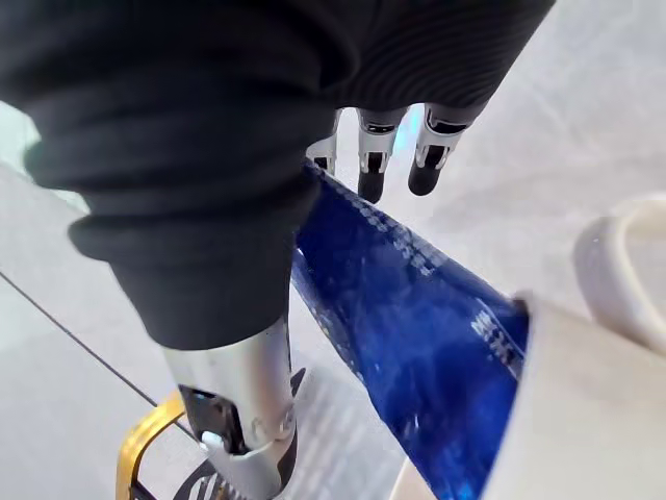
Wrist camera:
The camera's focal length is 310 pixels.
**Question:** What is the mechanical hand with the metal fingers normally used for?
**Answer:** Gripping and moving objects

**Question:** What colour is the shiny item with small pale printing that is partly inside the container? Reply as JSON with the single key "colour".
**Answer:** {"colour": "blue"}

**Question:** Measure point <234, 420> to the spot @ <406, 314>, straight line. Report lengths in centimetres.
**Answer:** about 4.6 cm

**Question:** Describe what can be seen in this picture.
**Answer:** A robotic hand with a dark covering and metallic fingers reaches over a pale surface. Beside it, a glossy item with printing on it sticks out of a light-coloured object that has a curved loop at its side. Part of a curved, gold-toned object and some dark pieces show near the bottom left.

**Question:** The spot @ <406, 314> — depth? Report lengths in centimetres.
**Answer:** about 7.0 cm

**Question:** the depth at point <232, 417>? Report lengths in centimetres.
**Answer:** about 7.1 cm

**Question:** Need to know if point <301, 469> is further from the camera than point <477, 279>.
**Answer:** yes

